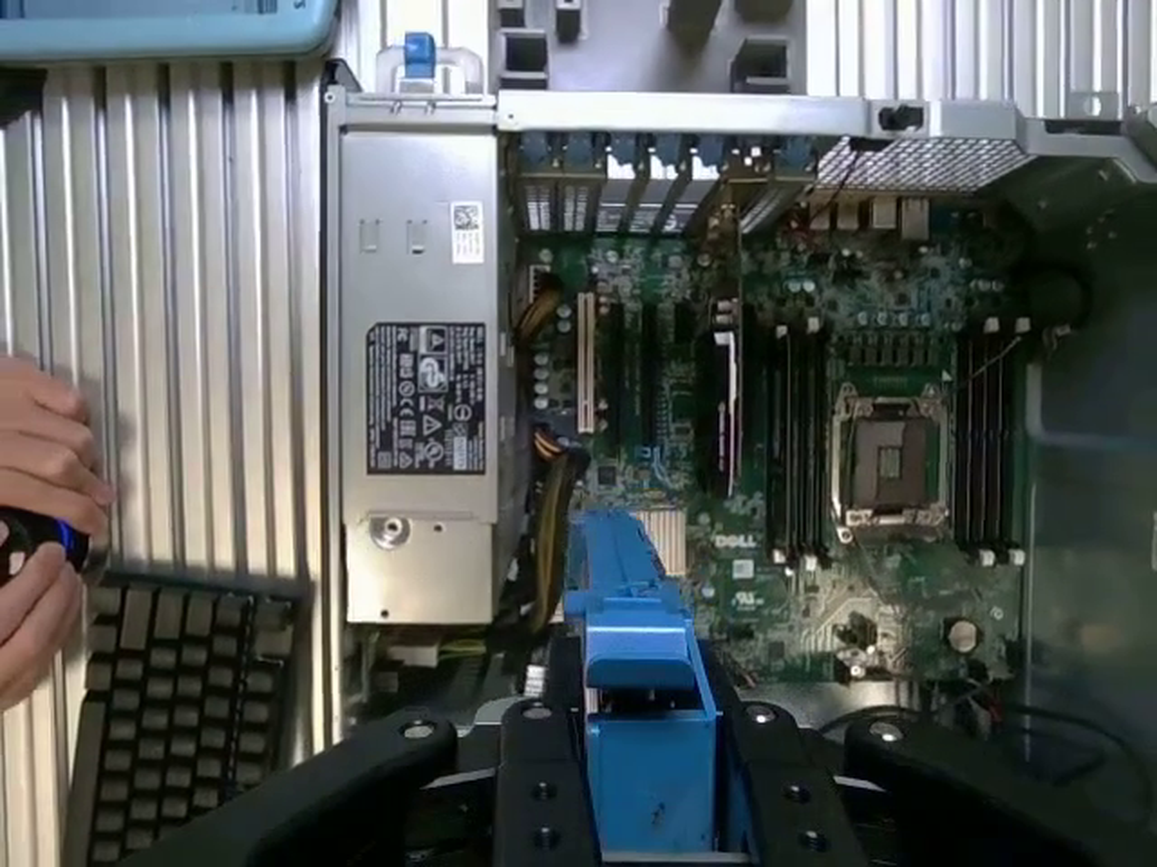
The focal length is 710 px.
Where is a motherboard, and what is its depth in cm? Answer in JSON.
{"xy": [792, 396], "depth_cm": 44.3}
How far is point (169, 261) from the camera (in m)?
0.47
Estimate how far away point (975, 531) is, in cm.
45.9
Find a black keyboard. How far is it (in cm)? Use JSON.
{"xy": [187, 703], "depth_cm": 43.8}
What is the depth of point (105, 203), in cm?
46.5
